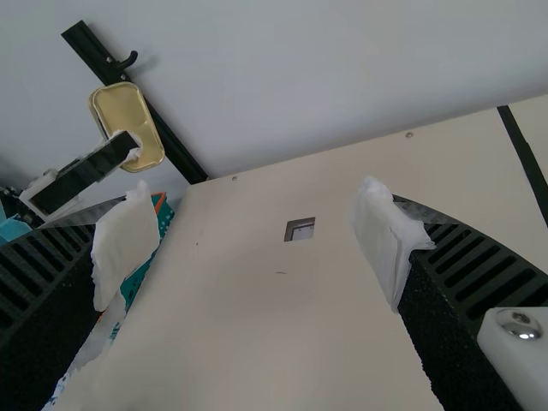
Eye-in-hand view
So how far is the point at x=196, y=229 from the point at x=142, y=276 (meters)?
I'd say 0.165 meters.
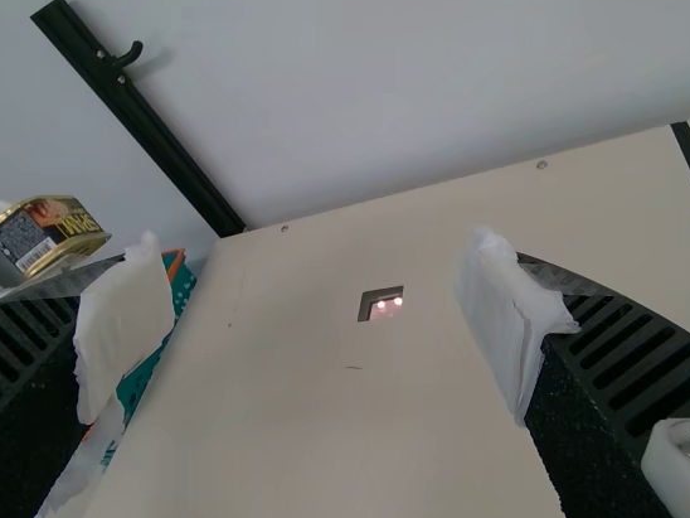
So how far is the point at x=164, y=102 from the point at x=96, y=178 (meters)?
I'd say 0.271 meters.
